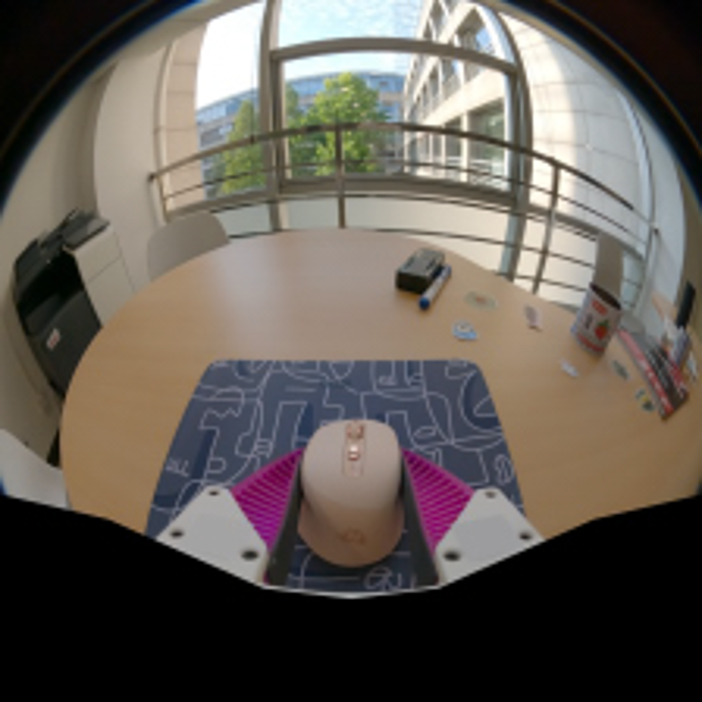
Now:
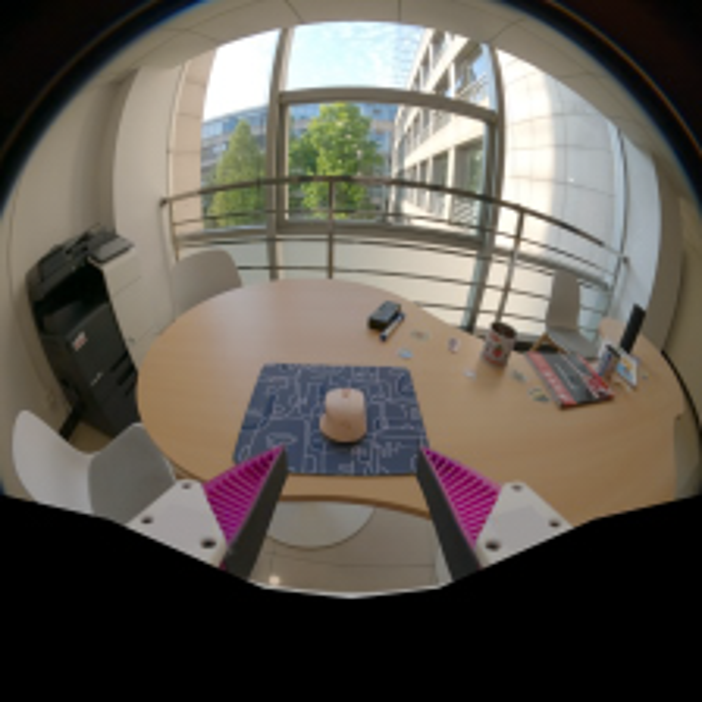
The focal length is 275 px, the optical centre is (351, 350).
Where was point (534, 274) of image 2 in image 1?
[575, 237]
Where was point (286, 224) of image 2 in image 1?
[289, 182]
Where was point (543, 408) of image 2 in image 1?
[651, 419]
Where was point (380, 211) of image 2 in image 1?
[395, 163]
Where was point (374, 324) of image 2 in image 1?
[408, 282]
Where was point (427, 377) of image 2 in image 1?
[512, 380]
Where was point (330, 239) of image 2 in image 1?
[340, 196]
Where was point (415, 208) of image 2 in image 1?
[434, 159]
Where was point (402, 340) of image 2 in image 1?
[455, 307]
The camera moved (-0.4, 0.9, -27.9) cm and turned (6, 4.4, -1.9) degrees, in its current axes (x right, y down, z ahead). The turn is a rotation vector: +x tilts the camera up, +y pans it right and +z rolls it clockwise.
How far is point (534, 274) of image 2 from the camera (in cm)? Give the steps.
In image 1: (575, 237)
Lens distortion: too large to triangulate
Depth ≈ 170.6 cm
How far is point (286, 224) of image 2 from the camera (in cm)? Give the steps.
In image 1: (289, 182)
Lens distortion: too large to triangulate
Depth ≈ 177.6 cm
